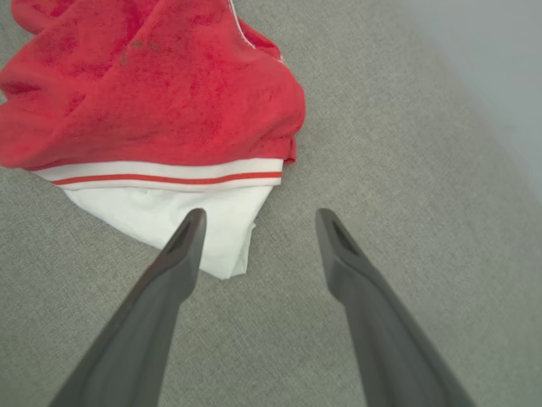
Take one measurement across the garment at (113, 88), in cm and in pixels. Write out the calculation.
Real size ≈ 15.9 cm
Endpoints: (22, 48), (282, 164)
Size in pixels = sqrt((282 - 22)^2 + (164 - 48)^2) = 285 px
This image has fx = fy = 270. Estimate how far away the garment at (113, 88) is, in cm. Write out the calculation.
Distance from the camera = focal length * real size / size in pixels = 270 * 15.9 / 285 = 15.1 cm
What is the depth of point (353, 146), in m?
0.227
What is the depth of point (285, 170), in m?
0.209
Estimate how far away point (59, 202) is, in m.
0.182
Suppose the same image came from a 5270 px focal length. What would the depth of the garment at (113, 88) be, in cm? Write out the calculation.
Distance from the camera = focal length * real size / size in pixels = 5270 * 15.9 / 285 = 294.0 cm
